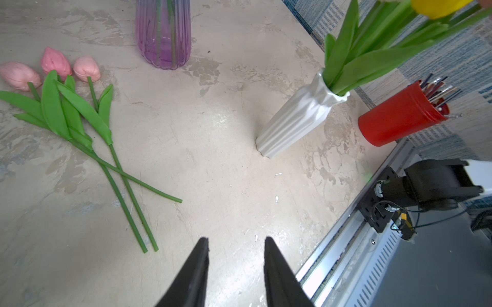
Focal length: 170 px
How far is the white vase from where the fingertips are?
20.3 cm
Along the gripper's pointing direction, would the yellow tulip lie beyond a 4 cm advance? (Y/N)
Y
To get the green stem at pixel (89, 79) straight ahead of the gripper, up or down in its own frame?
up
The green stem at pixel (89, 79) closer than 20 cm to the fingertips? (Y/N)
N
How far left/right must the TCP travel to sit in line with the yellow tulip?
right 12.8 cm
